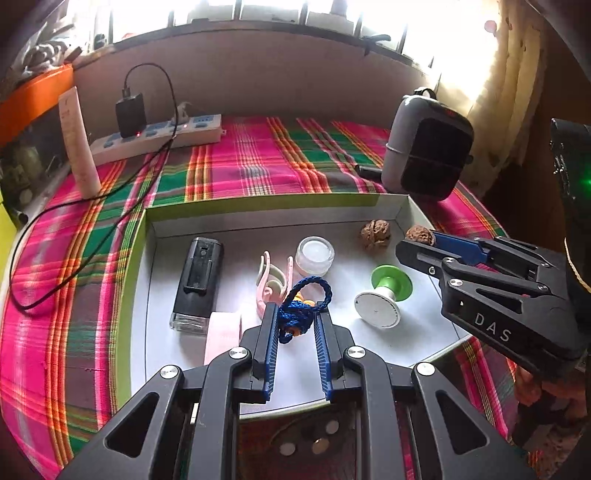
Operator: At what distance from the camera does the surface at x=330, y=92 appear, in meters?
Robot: around 0.429 m
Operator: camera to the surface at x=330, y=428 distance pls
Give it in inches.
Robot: around 3.6 in
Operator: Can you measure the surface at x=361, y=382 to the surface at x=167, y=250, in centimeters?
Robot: around 16.9 cm
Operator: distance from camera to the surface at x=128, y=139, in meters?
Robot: around 0.254 m
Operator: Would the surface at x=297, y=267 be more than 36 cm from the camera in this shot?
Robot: no
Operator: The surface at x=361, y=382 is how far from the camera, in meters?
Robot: around 0.065 m
